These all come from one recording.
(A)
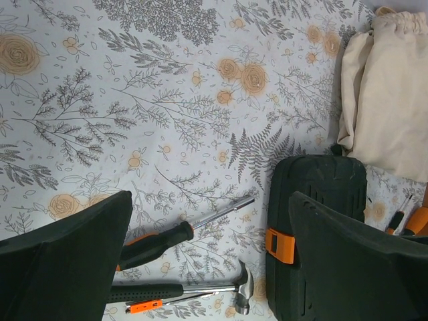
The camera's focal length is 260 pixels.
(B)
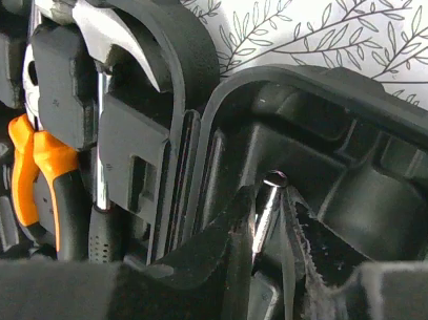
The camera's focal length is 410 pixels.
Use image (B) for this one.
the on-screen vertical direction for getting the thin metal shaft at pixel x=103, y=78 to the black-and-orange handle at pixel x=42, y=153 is down
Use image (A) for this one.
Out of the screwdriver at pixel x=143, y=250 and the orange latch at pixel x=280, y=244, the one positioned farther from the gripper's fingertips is the orange latch.
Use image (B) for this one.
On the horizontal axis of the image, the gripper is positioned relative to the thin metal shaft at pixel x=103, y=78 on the right.
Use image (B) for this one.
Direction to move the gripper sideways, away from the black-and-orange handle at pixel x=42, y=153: right.
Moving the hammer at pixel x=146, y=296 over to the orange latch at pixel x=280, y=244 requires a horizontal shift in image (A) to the right.
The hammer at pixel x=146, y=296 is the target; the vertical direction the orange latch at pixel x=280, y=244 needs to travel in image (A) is down.
